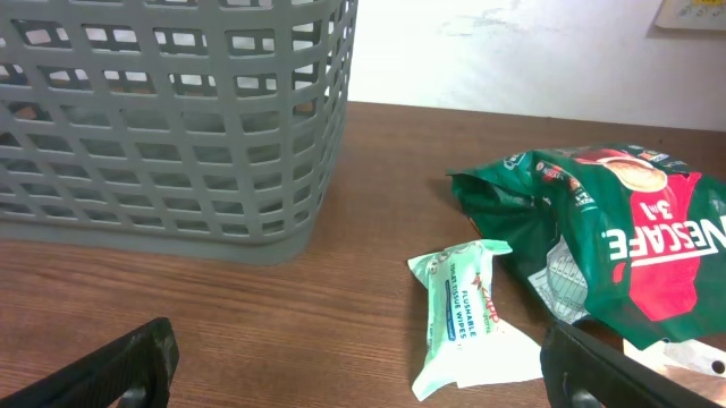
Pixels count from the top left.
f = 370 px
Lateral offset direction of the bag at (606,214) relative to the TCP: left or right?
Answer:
Right
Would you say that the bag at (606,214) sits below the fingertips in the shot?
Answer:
No
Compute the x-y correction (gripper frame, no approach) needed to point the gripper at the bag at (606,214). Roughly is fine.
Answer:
Right: 17 cm, then down: 4 cm
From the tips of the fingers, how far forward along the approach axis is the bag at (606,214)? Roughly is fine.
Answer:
16 cm
